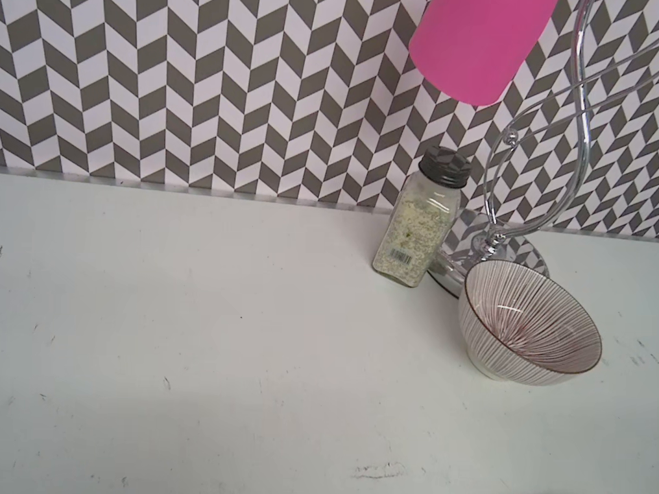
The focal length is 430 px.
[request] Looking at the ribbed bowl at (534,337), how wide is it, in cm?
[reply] Something like 11.8 cm.
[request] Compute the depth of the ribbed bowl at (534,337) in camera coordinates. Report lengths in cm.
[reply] Estimated at 39.1 cm.
